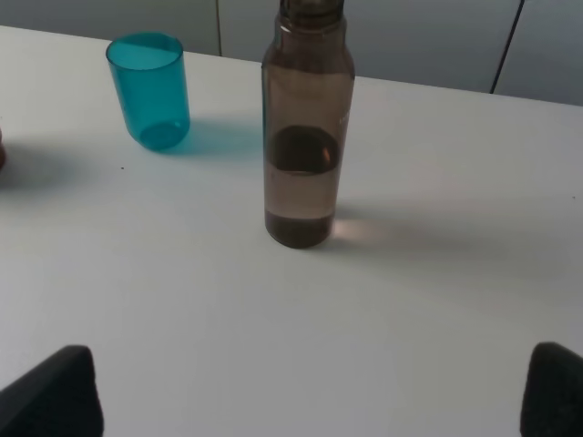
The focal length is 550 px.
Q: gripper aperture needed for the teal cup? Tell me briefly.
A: roughly 6.5 cm
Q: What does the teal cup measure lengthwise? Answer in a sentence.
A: It comes to about 11.5 cm.
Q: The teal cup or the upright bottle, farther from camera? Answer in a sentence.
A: The teal cup is farther.
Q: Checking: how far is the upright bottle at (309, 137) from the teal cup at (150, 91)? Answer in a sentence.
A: They're about 20.0 cm apart.
